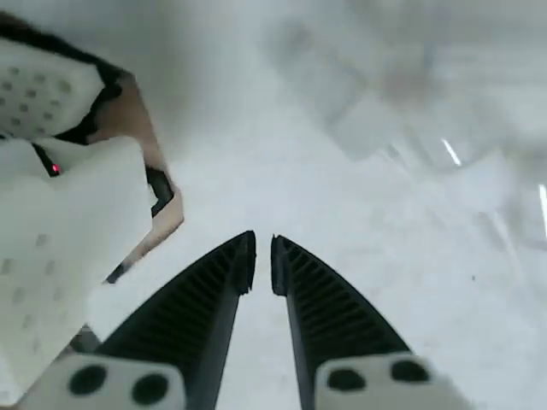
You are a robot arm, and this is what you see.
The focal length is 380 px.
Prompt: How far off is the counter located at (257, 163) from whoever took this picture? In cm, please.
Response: 17.6

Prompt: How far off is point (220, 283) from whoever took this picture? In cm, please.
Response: 11.0

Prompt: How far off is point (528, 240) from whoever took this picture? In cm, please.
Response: 16.1

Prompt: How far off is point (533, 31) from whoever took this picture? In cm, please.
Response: 13.3

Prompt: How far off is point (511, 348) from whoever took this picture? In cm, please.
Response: 18.6

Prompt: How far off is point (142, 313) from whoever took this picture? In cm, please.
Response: 9.5

